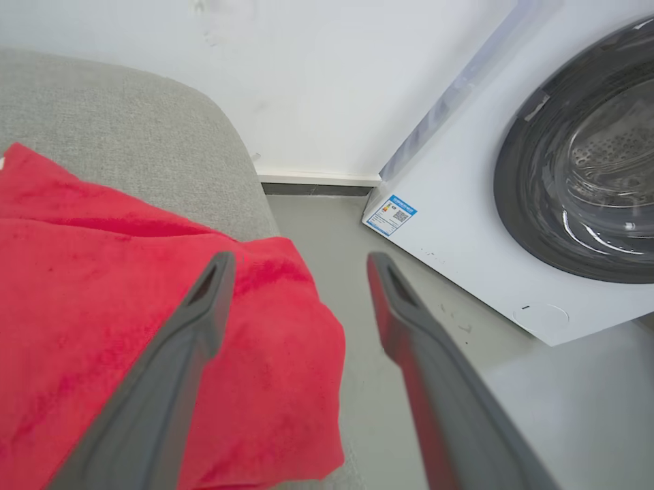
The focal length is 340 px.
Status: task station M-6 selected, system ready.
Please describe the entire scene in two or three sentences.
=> A bright red cloth lies over a grey fabric-covered piece of furniture on the left, while a white front-loading washing machine stands on the right. The floor is light grey and the wall behind is white. Two blurred gripper fingers extend into the view from the bottom.
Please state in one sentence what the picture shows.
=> The picture shows a red cloth draped over a grey upholstered surface, with a white front-loading washing machine nearby and two gripper fingers in the foreground.
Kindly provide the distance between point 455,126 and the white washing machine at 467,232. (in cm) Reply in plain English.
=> It's about 26.2 cm.
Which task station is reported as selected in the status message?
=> The selected task station is M-6.
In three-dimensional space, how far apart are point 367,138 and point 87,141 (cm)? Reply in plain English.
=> Approximately 61.3 cm.
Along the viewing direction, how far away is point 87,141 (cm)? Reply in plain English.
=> The depth is 21.6 cm.
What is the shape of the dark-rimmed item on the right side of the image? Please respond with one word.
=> Round
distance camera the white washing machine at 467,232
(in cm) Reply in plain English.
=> Its depth is about 80.5 cm.
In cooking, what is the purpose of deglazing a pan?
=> To loosen browned bits with liquid.
